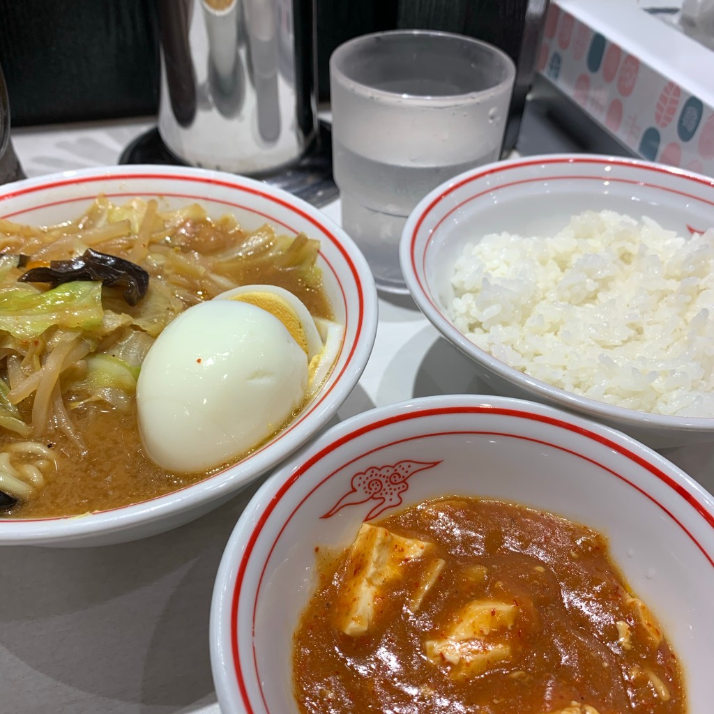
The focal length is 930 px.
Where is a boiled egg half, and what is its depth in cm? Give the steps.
Location: (231, 376)
Edge pixels: (143, 443), (309, 314)
Size in pixels = √((309 − 143)² + (443 − 314)²) = 210 px
Actual size ≈ 5.8 cm
Distance = focal length × actual size / size in pixels = 930 × 5.8 / 210 = 25.7 cm
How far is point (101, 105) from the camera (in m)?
0.458
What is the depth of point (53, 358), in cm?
26.6
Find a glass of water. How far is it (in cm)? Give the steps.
Location: (409, 128)
Edge pixels: (358, 244), (452, 34)
Size in pixels = √((452 − 358)² + (244 − 34)²) = 230 px
Actual size ≈ 8.5 cm
Distance = focal length × actual size / size in pixels = 930 × 8.5 / 230 = 34.4 cm
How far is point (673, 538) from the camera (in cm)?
23.5
